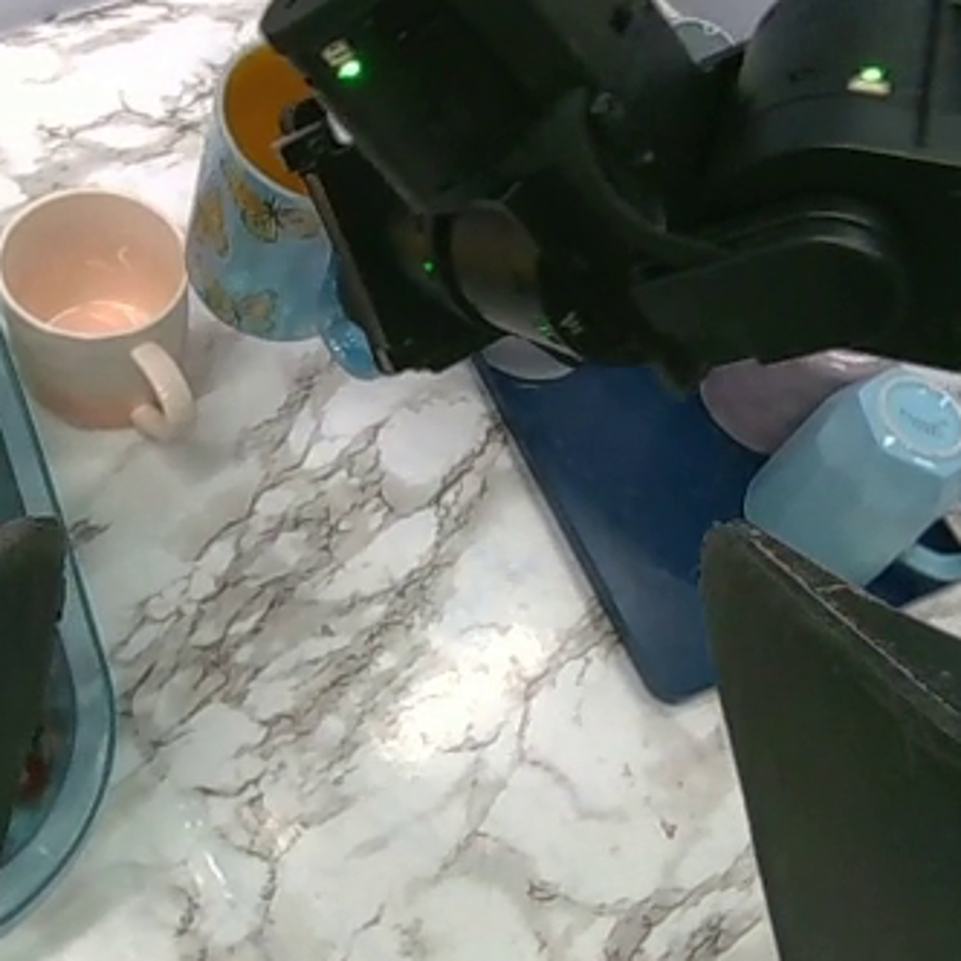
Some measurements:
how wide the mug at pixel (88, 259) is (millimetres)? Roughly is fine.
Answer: 77
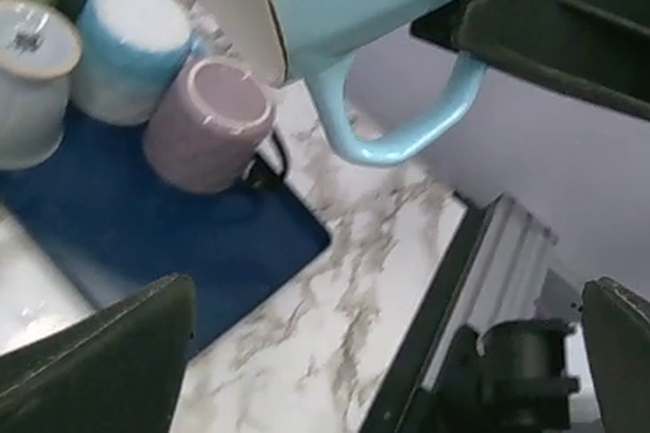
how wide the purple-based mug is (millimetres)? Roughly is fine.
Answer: 108
